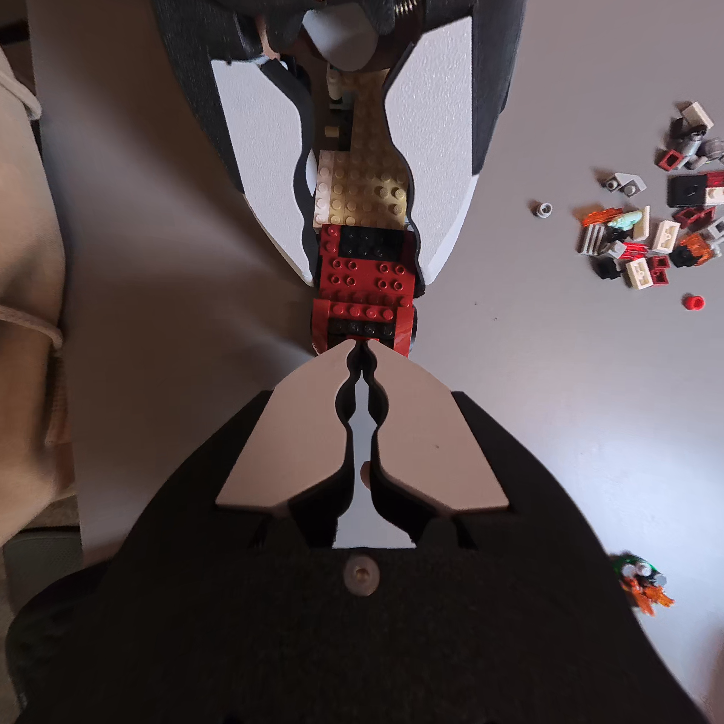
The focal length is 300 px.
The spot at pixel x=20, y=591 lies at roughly 288 mm from the camera.
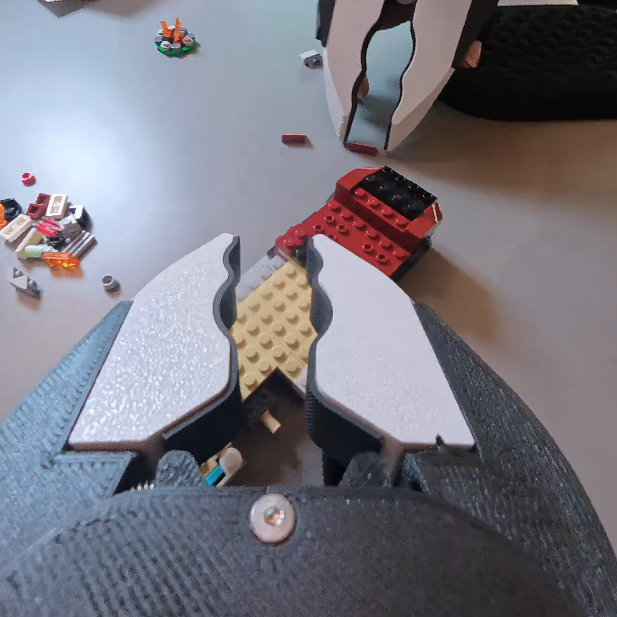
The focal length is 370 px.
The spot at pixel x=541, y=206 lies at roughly 231 mm from the camera.
